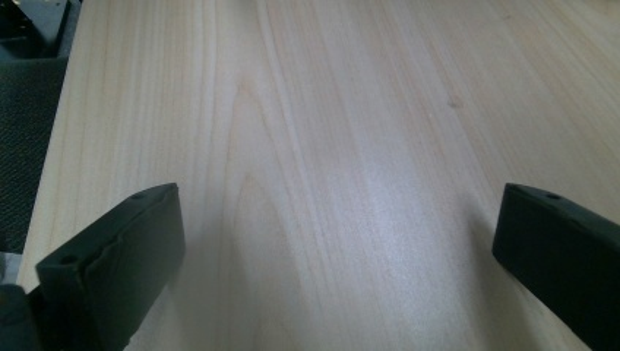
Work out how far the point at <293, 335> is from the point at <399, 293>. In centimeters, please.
My estimate is 3.2 centimeters.
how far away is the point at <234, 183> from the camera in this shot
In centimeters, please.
10.6 centimeters, roughly.
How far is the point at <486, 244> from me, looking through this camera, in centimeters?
Around 9.6 centimeters.
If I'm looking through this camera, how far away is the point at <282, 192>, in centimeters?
Somewhere near 10.5 centimeters.
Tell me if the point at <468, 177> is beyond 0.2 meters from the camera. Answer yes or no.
No.
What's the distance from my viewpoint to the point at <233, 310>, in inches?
Looks like 3.5 inches.
